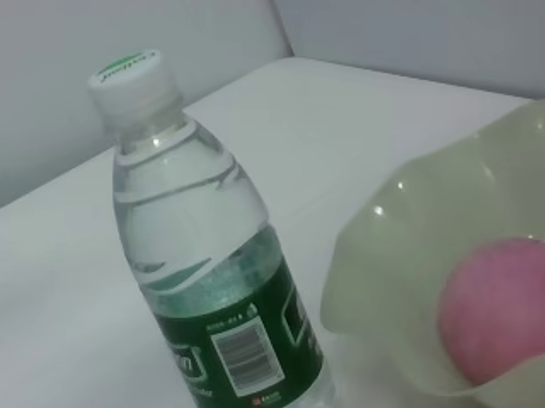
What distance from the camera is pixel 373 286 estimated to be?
0.453 m

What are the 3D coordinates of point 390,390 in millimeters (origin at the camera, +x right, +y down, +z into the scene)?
(51, 81, 455)

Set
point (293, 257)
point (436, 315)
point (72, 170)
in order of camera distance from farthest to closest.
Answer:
point (72, 170)
point (293, 257)
point (436, 315)

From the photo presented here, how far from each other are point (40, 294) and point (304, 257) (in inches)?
7.28

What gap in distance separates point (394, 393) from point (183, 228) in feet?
0.422

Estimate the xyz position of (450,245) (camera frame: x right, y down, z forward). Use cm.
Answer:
(8.3, 2.0, 49.1)

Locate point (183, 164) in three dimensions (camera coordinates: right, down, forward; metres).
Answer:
(-0.034, -0.015, 0.387)

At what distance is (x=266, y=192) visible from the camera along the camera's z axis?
67.6 centimetres

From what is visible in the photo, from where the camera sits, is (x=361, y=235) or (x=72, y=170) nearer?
(x=361, y=235)

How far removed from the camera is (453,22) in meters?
0.696

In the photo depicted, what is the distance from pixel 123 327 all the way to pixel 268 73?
36.5 cm

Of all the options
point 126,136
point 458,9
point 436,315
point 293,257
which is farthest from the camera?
point 458,9

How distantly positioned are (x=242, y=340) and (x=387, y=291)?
82 millimetres

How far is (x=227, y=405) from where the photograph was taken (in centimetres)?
41.8

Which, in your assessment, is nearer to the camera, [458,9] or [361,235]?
[361,235]

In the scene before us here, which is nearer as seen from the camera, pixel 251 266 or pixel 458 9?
pixel 251 266

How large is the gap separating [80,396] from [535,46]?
0.341m

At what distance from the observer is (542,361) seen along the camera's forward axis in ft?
1.117

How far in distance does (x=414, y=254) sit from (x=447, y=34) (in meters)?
0.271

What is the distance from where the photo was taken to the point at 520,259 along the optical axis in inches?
15.83

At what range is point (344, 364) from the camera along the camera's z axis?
48.2 centimetres

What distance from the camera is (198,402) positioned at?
0.432m

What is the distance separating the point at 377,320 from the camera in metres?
0.427
